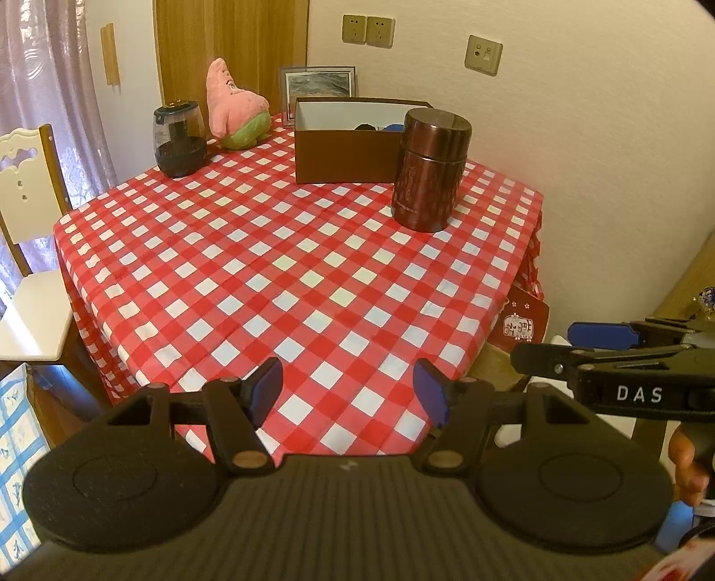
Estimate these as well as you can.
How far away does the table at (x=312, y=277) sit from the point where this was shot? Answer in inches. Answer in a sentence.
The table at (x=312, y=277) is at a depth of 19 in.
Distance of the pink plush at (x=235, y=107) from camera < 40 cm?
No.
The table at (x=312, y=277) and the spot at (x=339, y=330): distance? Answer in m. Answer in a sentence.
As the crow flies, the table at (x=312, y=277) to the spot at (x=339, y=330) is 0.10 m.
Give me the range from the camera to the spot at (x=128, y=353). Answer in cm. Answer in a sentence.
The camera is separated from the spot at (x=128, y=353) by 35 cm.
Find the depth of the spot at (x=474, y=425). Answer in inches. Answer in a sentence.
From the lens, the spot at (x=474, y=425) is about 3 in away.
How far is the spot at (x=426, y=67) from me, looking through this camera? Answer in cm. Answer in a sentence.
From where the picture was taken, the spot at (x=426, y=67) is about 72 cm away.
